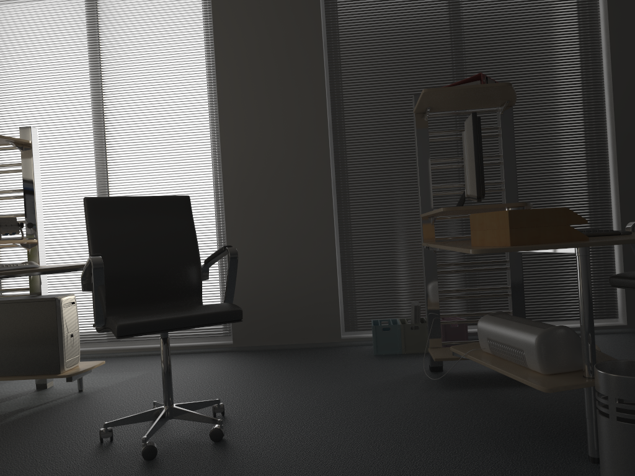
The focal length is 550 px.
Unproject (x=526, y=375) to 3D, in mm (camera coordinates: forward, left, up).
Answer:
(1884, -715, -473)

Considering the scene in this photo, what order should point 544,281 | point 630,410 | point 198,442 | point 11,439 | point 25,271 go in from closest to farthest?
point 630,410
point 198,442
point 11,439
point 25,271
point 544,281

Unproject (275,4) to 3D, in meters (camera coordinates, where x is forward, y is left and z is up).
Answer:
(4.01, 0.31, 1.70)

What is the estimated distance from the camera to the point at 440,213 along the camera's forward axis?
254 centimetres

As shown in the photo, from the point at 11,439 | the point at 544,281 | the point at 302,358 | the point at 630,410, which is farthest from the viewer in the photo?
the point at 544,281

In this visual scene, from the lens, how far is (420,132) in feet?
10.2

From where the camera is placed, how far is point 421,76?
4005mm

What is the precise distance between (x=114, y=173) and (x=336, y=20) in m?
2.02

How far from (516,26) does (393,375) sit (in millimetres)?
2646

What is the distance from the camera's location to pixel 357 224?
13.3 ft

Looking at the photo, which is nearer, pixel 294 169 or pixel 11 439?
pixel 11 439

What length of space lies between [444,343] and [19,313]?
2.37 meters

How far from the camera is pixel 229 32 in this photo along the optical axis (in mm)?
4038

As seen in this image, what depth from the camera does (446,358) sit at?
283 centimetres

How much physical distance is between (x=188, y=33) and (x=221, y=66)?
0.48 m

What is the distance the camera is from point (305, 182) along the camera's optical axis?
4006 millimetres

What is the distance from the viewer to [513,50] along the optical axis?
3.95 m

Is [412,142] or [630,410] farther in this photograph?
[412,142]

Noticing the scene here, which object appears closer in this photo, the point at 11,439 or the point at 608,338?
the point at 11,439

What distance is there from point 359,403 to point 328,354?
114 centimetres

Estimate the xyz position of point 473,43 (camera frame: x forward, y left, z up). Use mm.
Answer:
(3981, -1129, 1407)

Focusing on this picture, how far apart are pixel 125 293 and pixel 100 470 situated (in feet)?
2.44

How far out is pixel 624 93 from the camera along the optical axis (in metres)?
3.83
